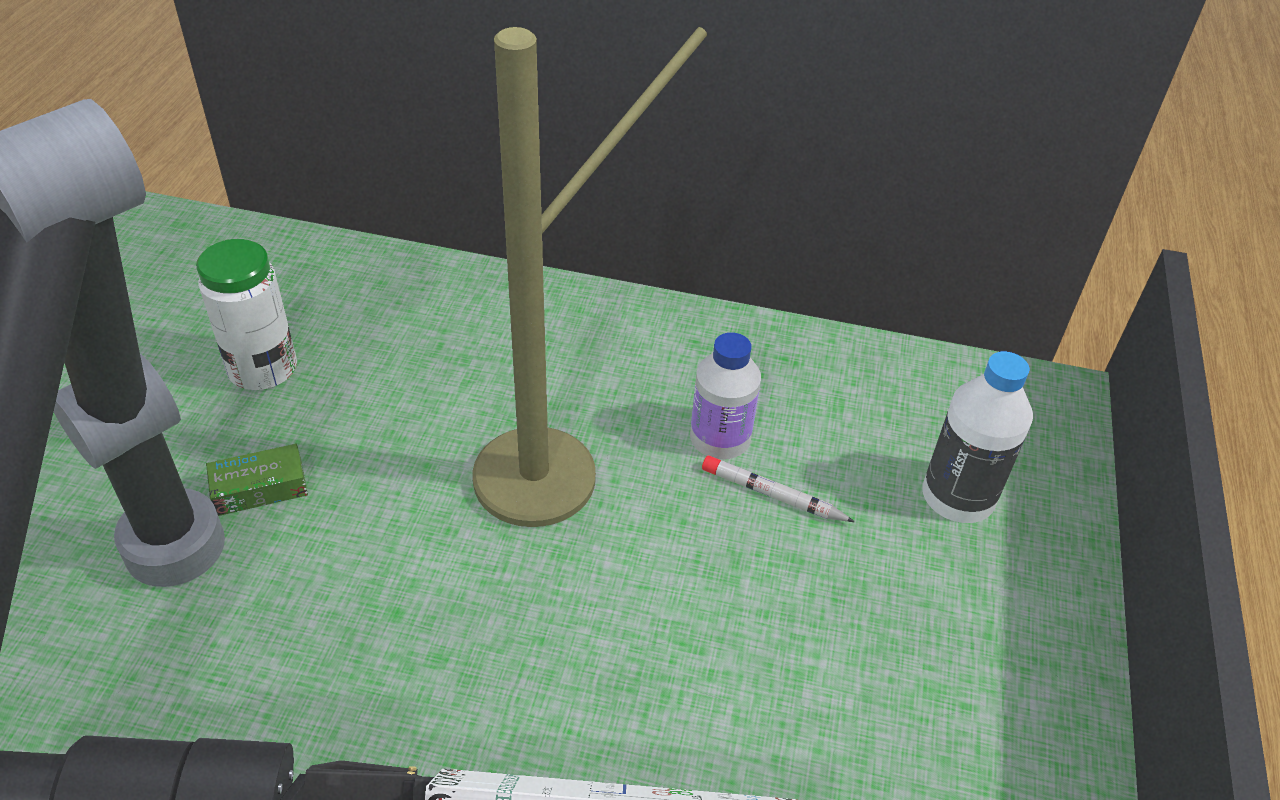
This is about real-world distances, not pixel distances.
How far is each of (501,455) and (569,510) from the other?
3.15 inches

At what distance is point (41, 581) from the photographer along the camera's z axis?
33.64 inches

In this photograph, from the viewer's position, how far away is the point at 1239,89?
10.198 ft

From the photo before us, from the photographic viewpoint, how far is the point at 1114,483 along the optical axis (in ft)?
3.163

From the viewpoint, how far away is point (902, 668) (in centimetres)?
83.2

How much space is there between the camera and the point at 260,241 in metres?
1.142

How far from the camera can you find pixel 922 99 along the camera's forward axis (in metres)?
1.196

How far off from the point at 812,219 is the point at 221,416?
2.326 ft

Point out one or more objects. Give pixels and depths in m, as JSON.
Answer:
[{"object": "marker", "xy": [773, 489], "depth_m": 0.929}, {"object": "bottle", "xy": [979, 441], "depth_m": 0.860}]

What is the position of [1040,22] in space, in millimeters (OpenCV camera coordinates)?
(394, -371, 1109)

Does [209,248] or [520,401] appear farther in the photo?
[209,248]

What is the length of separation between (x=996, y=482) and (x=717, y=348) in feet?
0.803

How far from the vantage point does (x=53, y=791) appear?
54.6 centimetres

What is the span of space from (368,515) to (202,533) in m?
0.126

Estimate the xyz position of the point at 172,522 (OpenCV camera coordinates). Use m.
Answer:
(-0.343, 0.090, 0.829)

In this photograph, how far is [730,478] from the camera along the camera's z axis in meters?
0.941

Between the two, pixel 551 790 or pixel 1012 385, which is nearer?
pixel 551 790

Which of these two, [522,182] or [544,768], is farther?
[544,768]
